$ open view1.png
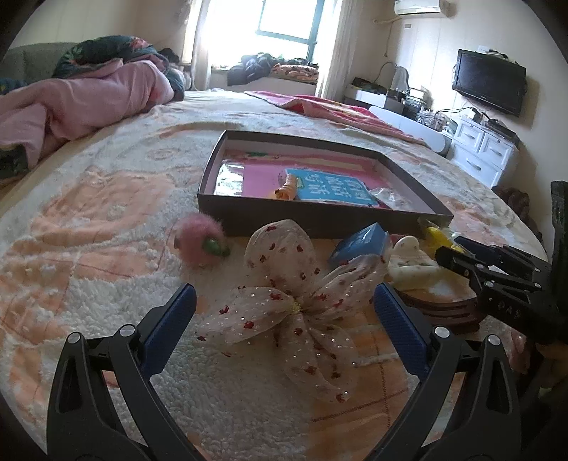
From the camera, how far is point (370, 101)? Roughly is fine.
approximately 2.1 metres
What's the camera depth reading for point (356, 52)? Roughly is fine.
approximately 2.2 metres
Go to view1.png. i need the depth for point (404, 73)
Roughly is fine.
approximately 1.9 metres
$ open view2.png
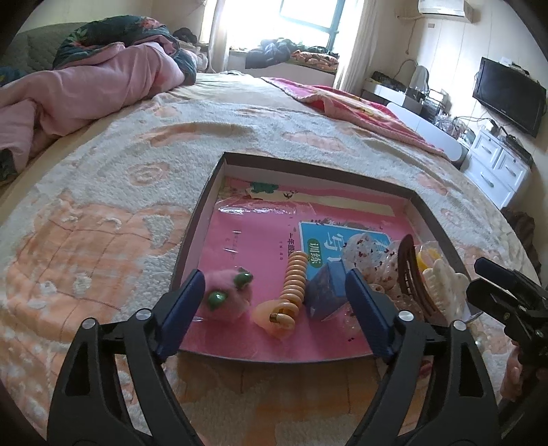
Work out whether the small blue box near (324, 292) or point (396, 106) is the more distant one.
point (396, 106)
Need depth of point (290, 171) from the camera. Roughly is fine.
approximately 0.3 metres
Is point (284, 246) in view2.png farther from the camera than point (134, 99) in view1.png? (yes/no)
no
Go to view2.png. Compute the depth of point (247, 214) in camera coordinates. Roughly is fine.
approximately 0.2 metres
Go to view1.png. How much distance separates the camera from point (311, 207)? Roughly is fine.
approximately 0.2 metres
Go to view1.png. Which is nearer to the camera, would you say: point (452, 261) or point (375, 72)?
point (452, 261)
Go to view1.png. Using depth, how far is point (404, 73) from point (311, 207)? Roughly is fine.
approximately 3.0 metres
